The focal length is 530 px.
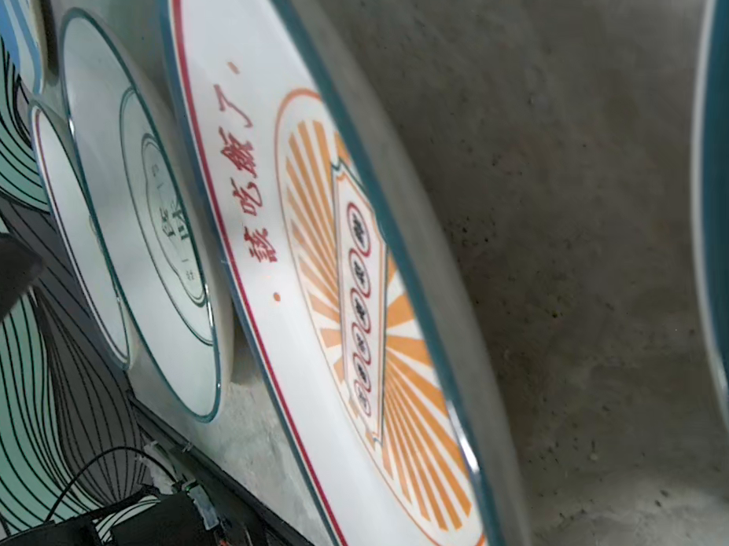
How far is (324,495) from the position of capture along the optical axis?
0.224 m

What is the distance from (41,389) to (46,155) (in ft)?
0.926

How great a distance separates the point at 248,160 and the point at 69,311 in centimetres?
60.2

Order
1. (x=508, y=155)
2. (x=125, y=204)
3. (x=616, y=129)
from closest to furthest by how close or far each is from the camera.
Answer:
(x=616, y=129)
(x=508, y=155)
(x=125, y=204)

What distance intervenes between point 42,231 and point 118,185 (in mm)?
387

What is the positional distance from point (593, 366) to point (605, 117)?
0.163 ft

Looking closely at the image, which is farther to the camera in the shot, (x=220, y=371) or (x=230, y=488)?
(x=230, y=488)

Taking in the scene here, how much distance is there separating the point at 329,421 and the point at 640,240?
0.503 ft

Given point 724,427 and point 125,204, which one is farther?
point 125,204

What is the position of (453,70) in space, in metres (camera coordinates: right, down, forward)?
(0.021, -0.043, 0.120)

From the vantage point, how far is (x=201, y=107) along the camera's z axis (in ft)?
0.646

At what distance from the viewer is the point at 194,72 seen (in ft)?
0.614

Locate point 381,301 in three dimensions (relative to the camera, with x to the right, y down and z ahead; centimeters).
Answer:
(0.6, 0.7, 14.7)

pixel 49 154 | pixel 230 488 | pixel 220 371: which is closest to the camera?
pixel 220 371

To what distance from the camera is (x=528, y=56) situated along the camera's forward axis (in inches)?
3.96

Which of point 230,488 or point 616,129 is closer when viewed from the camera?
point 616,129

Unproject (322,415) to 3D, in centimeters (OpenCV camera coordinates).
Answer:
(-1.3, 5.2, 21.8)

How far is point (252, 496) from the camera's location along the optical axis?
395mm

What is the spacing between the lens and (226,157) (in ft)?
0.667

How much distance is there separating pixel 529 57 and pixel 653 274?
1.84 inches

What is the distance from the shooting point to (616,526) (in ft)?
0.368

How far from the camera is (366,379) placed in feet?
0.599

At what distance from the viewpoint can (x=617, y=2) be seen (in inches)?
3.18
